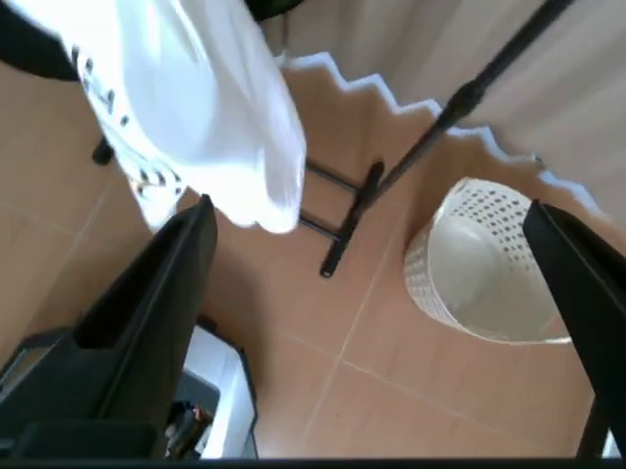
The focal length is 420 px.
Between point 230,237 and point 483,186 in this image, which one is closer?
point 483,186

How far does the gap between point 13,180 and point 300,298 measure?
839 mm

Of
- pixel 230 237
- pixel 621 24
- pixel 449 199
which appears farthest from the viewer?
pixel 230 237

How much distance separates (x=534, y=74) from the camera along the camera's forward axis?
3.218 ft

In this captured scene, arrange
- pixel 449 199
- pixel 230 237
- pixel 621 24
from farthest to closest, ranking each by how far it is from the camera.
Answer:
pixel 230 237
pixel 449 199
pixel 621 24

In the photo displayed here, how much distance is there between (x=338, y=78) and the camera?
135.4 centimetres

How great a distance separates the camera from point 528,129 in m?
1.17

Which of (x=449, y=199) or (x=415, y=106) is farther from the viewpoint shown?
(x=415, y=106)

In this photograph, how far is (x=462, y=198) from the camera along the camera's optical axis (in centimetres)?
111.2

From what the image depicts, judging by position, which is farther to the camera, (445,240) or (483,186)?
(445,240)

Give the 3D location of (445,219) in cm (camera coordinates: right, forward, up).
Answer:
(40.0, 126.0, 4.6)

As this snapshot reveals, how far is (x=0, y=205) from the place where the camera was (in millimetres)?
1166

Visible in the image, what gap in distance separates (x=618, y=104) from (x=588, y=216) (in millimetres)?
534

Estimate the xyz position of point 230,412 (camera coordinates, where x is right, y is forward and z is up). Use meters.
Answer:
(-0.175, 0.913, -0.378)

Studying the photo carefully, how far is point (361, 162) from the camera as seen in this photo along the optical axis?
1321 mm

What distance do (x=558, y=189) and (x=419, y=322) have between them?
0.66m

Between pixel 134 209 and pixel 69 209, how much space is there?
16.5 centimetres

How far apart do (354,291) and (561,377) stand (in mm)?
714

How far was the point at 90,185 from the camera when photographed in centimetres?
122.0

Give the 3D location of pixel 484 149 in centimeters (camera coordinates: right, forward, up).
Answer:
(56.9, 137.0, 28.4)

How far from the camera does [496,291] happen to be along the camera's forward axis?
1230mm

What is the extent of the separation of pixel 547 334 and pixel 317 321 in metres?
0.60

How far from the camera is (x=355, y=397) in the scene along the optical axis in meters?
1.21
